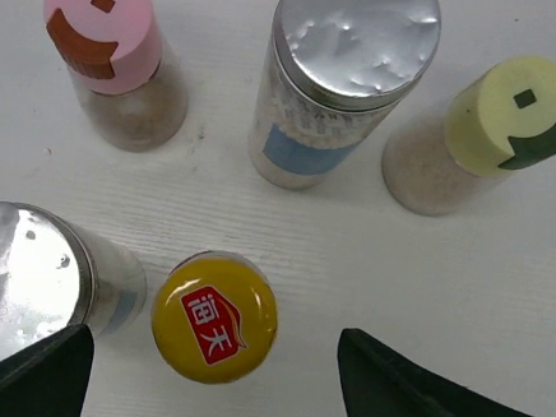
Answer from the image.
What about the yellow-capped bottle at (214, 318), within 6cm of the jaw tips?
Yes.
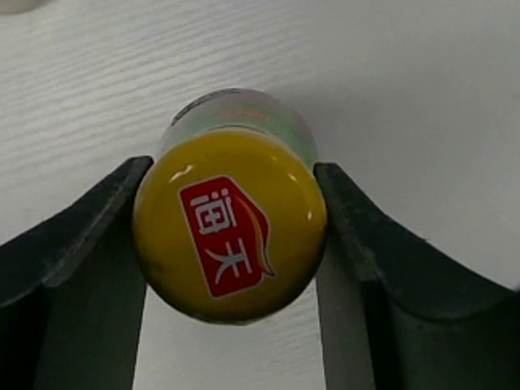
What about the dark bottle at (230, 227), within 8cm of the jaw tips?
Yes.
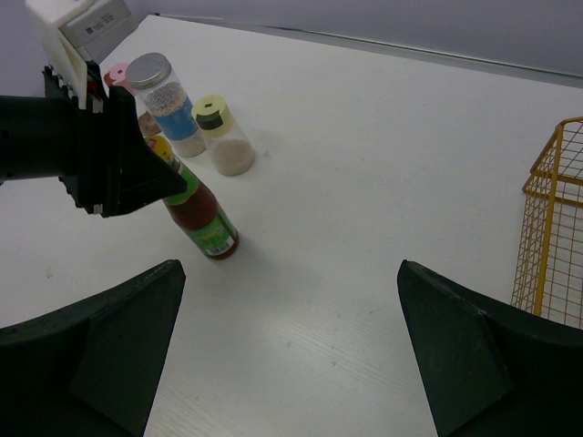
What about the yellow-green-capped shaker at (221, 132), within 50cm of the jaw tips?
Yes.
